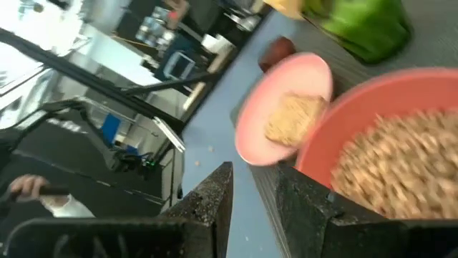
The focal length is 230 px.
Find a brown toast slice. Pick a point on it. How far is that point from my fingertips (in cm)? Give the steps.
Where the fingertips would meet: pixel (252, 169), depth ~ 10.9 cm
Brown toast slice: pixel (298, 111), depth ~ 34.4 cm
Forward = object depth - fingertip depth = 34.4 - 10.9 = 23.5 cm
Right of the fingertips ~ 9.1 cm
Down from the fingertips ~ -4.6 cm
Straight-line distance = sqrt(forward**2 + right**2 + down**2) = sqrt(23.5**2 + 9.1**2 + (-4.6)**2) = 25.6 cm
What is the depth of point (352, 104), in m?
0.21
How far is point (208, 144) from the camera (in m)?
0.58
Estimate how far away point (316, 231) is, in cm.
6.4
